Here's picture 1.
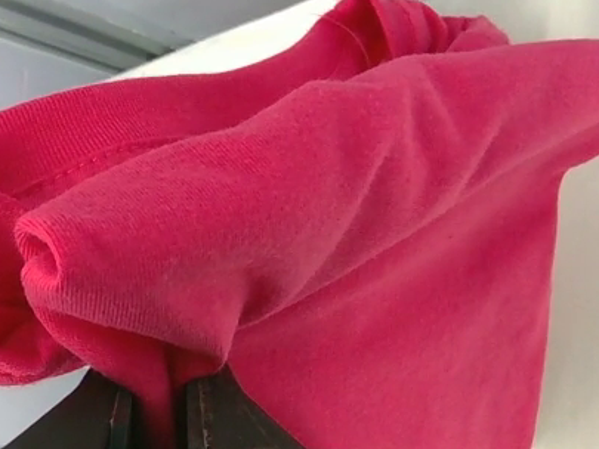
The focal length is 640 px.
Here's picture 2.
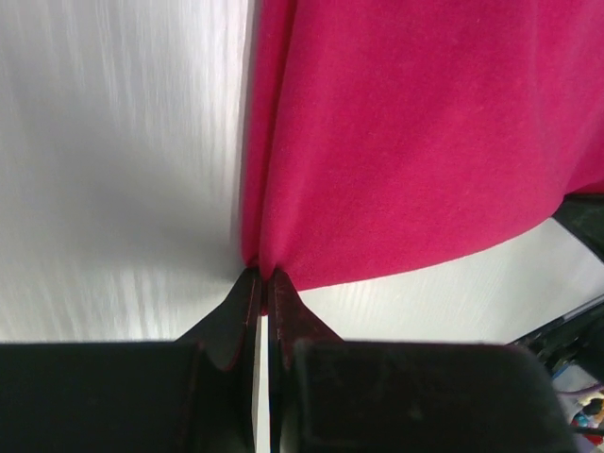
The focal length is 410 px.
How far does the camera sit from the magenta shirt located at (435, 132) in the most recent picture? 147 mm.
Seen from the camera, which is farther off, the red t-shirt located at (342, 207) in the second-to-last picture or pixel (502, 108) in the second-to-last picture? The more distant is pixel (502, 108) in the second-to-last picture.
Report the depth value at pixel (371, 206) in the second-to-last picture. Estimated at 146 mm.
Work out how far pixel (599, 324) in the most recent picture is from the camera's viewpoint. Somewhere near 432 mm.
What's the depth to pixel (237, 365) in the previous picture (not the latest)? Pixel (237, 365) in the previous picture (not the latest) sits about 149 mm away.
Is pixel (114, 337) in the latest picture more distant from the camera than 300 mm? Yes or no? No.
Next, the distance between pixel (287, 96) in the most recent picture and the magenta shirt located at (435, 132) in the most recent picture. Around 62 mm.
